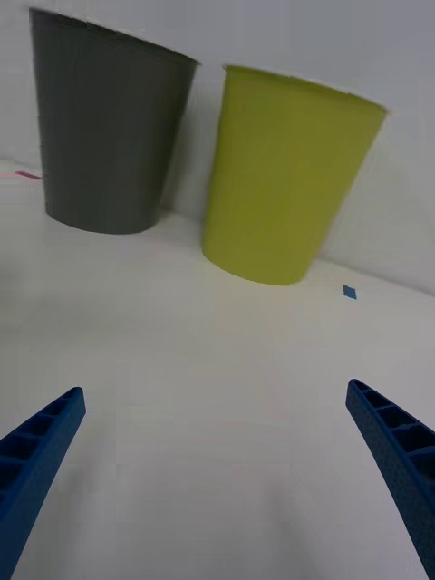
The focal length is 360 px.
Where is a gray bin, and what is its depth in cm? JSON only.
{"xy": [110, 136], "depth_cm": 41.0}
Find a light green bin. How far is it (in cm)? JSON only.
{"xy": [281, 171], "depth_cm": 38.8}
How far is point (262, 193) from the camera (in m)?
0.406
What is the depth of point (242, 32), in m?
0.485
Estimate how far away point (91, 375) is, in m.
0.258
